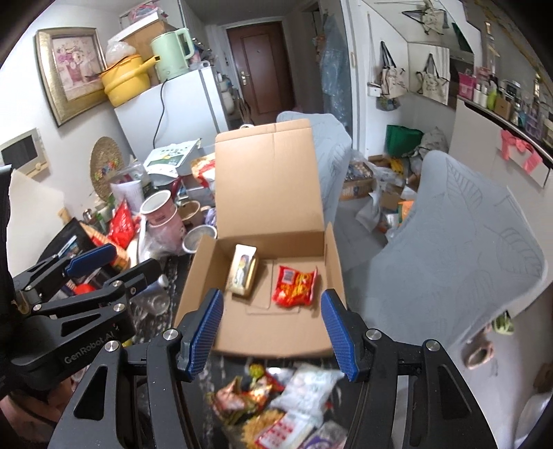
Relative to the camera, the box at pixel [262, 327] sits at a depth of 0.388 m.
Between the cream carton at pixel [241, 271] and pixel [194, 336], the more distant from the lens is the cream carton at pixel [241, 271].
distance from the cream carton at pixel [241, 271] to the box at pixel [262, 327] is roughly 0.122 m
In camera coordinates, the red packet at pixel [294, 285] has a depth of 0.421 m.
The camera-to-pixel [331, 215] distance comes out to 0.638 m.
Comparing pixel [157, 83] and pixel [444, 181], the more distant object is pixel [157, 83].
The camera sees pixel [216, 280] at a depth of 0.430 m.
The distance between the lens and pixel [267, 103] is 3.208 m.
